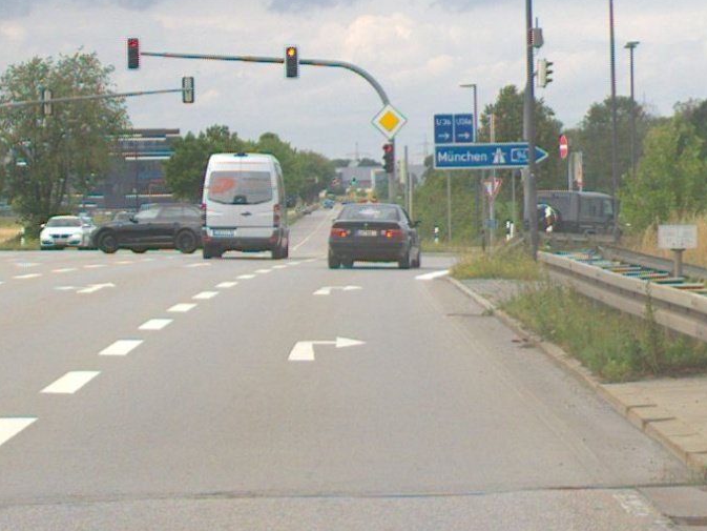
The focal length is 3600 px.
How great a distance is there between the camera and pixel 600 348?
31079 millimetres

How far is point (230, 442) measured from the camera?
21.8 metres

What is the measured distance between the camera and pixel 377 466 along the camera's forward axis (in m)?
19.9

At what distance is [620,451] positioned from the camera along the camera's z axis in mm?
21135

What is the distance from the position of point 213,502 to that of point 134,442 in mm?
4164

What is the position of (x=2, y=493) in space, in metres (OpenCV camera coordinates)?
(-1.78, 1.15, 18.26)

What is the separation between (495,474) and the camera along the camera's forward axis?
19.5 metres

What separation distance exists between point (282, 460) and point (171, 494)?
224 centimetres

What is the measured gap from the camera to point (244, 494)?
18.0m

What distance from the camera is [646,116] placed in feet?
95.2

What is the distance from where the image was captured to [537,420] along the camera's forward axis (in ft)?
78.9

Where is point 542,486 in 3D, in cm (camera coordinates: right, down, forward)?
(98, 114, 1868)

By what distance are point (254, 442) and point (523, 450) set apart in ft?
5.61

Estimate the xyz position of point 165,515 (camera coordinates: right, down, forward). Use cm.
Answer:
(-88, 116, 1685)

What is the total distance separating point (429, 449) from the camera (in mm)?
21274
